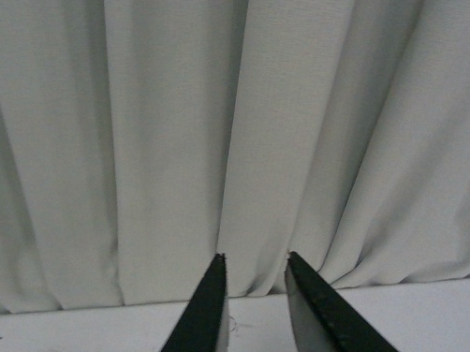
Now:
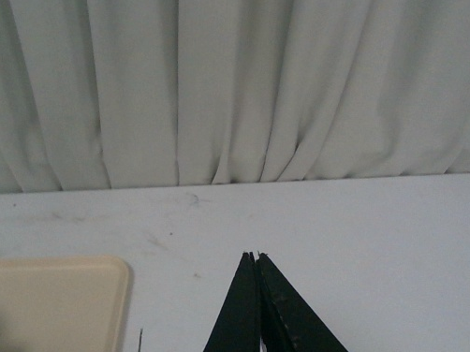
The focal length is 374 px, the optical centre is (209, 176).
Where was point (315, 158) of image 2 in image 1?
[378, 269]
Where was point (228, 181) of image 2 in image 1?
[269, 292]
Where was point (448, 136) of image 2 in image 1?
out of view
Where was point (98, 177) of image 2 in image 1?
[110, 297]
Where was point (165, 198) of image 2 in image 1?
hidden
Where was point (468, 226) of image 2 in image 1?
out of view
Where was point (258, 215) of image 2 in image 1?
hidden
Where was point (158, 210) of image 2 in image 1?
hidden
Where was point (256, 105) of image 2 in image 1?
[317, 218]
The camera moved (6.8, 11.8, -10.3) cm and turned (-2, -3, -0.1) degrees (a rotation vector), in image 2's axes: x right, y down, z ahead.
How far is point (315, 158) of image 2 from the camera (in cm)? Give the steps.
In image 1: (378, 269)
Lens distortion: small
Corrected for the turn = (378, 269) rotated by (2, 3, 0.1) degrees = (401, 258)
Parallax in y = 258 - 158 = 100 px
Pixels from centre = 258 - 176 = 82 px
Depth = (focal length × move down - pixels from centre × move ahead) / parallax = (374 × 11.8 - 82 × (-10.3)) / 100 = (4413.2 - (-844.6)) / 100 = 5257.8 / 100 = 52.6 cm
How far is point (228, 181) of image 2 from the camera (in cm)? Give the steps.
In image 1: (269, 292)
Lens distortion: small
Corrected for the turn = (269, 292) rotated by (2, 3, 0.1) degrees = (288, 279)
Parallax in y = 279 - 181 = 98 px
Pixels from centre = 279 - 176 = 103 px
Depth = (focal length × move down - pixels from centre × move ahead) / parallax = (374 × 11.8 - 103 × (-10.3)) / 98 = (4413.2 - (-1060.9)) / 98 = 5474.1 / 98 = 55.9 cm
